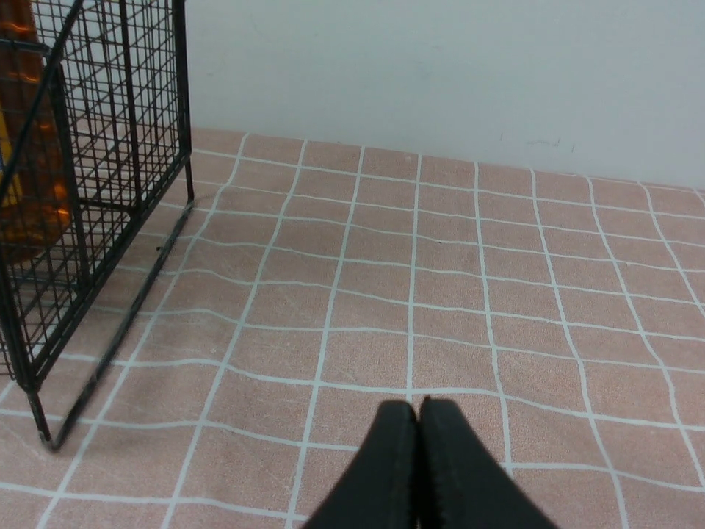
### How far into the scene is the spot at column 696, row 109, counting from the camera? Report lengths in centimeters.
53.9 centimeters

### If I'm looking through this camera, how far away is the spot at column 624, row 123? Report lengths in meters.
0.555 meters

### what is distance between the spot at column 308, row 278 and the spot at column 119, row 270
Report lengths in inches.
4.5 inches

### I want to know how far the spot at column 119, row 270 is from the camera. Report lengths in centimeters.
41.3 centimeters

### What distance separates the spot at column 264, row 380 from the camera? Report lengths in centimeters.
34.8 centimeters

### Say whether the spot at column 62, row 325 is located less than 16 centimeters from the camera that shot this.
no

